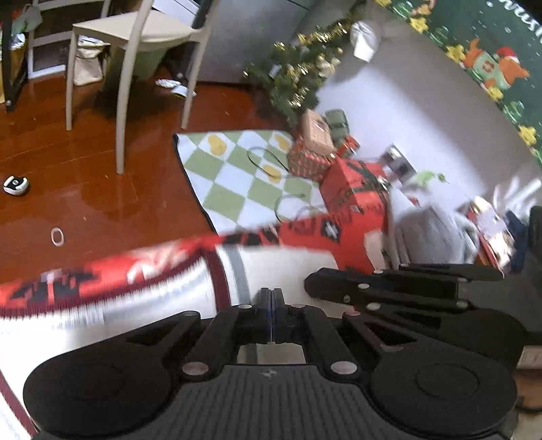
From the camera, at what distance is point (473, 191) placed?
74.4 centimetres

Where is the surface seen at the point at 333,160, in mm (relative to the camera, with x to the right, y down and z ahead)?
(253, -304, 953)

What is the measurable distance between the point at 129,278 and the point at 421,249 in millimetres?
246

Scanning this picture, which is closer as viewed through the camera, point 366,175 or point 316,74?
point 366,175

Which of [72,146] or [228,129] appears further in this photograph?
[228,129]

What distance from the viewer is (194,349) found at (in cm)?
6.9

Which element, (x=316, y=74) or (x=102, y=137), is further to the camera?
(x=316, y=74)

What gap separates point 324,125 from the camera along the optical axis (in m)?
1.01

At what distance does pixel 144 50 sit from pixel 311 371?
2.409 feet

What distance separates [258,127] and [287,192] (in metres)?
0.40

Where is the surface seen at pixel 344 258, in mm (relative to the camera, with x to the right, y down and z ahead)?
(68, 20, 226)

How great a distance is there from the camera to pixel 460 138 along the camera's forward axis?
0.73m

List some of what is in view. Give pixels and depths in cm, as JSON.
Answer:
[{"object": "white garment", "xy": [281, 267], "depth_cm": 18.3}]

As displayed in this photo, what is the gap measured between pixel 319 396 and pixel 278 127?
1271mm

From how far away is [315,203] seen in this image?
39.65 inches

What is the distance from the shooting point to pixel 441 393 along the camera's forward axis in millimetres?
42

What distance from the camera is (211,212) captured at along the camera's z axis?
30.36 inches

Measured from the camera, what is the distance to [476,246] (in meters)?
0.26
